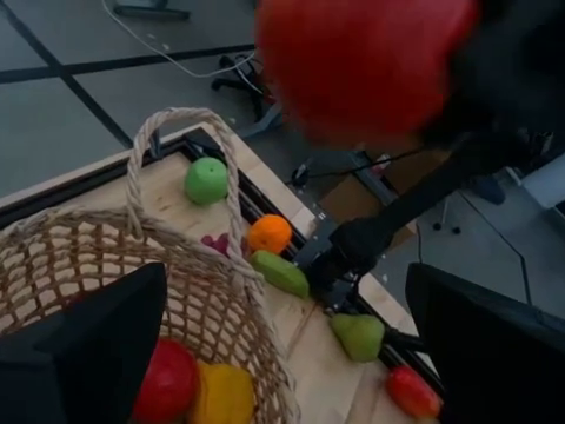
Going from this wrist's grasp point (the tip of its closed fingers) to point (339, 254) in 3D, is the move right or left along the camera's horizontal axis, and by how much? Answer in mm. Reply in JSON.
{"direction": "right", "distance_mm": 98}

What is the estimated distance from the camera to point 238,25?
146.95 inches

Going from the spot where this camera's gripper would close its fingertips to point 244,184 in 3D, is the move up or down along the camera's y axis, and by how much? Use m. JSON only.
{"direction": "up", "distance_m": 0.076}

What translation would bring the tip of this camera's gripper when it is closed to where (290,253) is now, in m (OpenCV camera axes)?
(0.011, 0.061, 0.630)

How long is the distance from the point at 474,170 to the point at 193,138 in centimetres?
50.3

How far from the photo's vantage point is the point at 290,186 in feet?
8.509

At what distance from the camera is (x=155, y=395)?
35.9cm

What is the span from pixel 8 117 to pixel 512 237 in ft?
18.124

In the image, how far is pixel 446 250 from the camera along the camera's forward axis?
12.383 ft

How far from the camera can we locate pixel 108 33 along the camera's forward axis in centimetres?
235.1

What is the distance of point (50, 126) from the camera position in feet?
5.360

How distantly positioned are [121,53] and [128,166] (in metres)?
2.368

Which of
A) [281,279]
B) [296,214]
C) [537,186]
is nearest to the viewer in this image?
[281,279]

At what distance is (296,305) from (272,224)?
0.149 meters

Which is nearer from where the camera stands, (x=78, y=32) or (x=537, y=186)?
(x=78, y=32)

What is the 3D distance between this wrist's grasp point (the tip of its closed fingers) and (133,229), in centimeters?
26.0

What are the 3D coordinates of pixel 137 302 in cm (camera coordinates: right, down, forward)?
(-3.3, 2.0, 8.4)

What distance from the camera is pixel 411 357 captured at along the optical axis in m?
0.784

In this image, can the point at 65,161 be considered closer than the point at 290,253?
No

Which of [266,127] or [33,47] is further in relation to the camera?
[266,127]

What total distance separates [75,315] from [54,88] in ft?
6.963

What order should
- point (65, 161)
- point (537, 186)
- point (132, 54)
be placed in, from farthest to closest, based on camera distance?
point (537, 186) → point (132, 54) → point (65, 161)

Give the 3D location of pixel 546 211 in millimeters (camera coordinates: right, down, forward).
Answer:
(4157, -6, 6256)

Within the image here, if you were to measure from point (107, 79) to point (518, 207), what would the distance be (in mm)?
5757

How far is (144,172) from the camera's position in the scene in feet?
2.108

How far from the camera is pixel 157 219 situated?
13.08 inches

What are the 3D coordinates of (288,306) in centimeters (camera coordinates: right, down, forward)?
(1.0, 16.4, 66.1)
